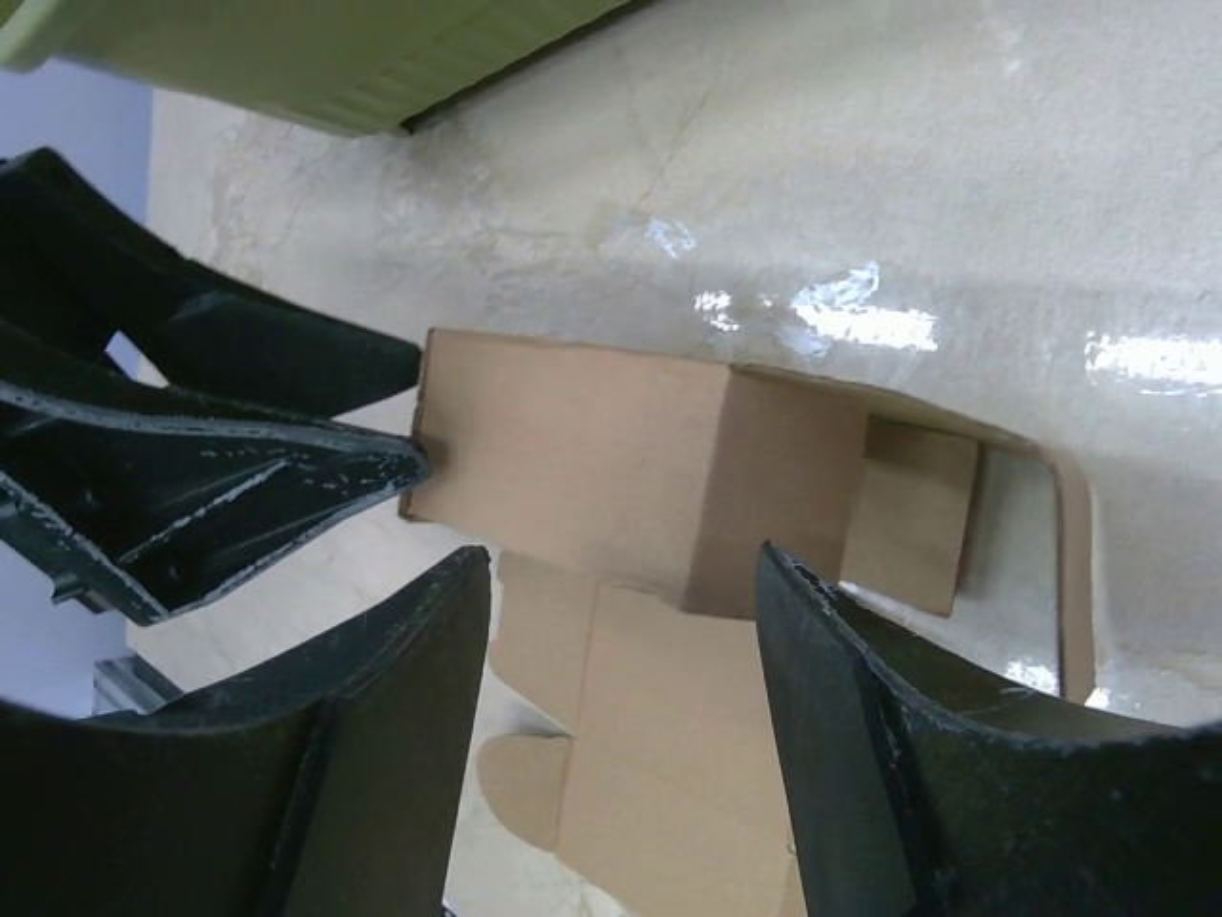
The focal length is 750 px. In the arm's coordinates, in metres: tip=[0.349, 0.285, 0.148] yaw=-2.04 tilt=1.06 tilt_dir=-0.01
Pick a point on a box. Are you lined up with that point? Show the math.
Box: at (631, 476)
Going straight down, the gripper lands at: (690, 551)
Offset right in the image ≈ -0.017 m
Offset up in the image ≈ 0.017 m
Image right, in the arm's axes = (cos(yaw), sin(yaw)) = (cos(-2.04), sin(-2.04)) = (-0.452, -0.892)
Image up, in the arm's axes = (-sin(yaw), cos(yaw)) = (0.892, -0.452)
Move = offset right × image right + offset up × image up = -0.017 × (-0.452, -0.892) + 0.017 × (0.892, -0.452) = (0.023, 0.007) m
Goal = tip + move = (0.349, 0.285) + (0.023, 0.007) = (0.372, 0.292) m
Distance to move = √(0.023² + 0.007²) = 0.024 m
Lined up (within 0.02 m)? 0.024 ≥ 0.02, so no
